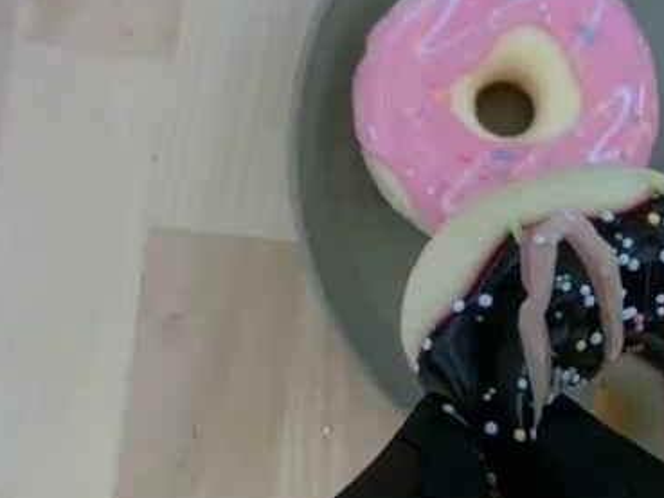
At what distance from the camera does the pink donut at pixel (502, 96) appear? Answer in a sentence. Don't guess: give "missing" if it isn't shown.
That's 153 mm.
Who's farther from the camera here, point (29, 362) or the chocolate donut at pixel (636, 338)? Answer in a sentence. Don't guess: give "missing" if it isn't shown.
It would be point (29, 362).
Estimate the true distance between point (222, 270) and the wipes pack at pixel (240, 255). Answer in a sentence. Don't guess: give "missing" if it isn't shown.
missing
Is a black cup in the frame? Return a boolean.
false
